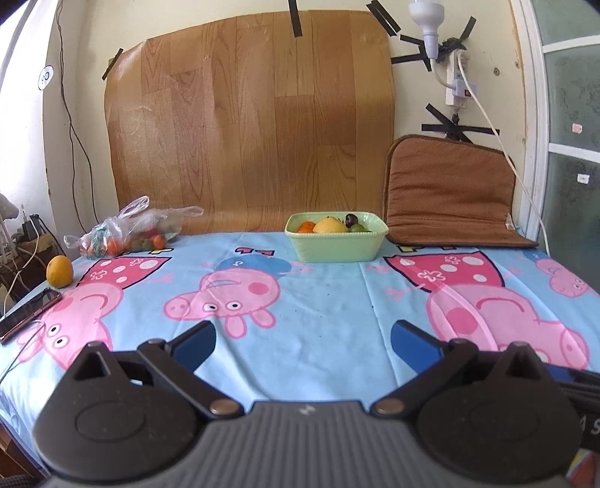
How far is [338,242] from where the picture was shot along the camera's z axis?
0.427 m

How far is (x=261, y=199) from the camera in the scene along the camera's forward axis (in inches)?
25.80

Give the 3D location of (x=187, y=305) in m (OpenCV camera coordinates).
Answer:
(-0.157, 0.062, 0.342)

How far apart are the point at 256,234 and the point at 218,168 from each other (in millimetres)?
192

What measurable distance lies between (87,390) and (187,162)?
2.222 feet

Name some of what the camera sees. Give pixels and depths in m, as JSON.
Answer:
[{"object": "green bowl", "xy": [336, 249], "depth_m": 0.436}]

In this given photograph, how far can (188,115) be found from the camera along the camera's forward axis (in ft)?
1.863

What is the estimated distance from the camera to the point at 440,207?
2.021ft

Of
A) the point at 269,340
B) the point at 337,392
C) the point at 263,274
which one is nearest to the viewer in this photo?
the point at 337,392

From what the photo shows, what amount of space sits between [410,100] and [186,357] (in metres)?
0.663

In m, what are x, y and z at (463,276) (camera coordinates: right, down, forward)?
(0.240, 0.027, 0.383)

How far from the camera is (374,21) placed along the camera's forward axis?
0.461 meters

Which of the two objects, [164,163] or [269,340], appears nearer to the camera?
[269,340]

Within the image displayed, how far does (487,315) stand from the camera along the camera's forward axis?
0.948 ft

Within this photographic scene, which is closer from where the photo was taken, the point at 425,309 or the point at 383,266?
the point at 425,309

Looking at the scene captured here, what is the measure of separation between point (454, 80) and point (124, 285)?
0.758 meters

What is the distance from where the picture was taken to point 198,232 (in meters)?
0.649

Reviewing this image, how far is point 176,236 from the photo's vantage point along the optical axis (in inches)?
24.64
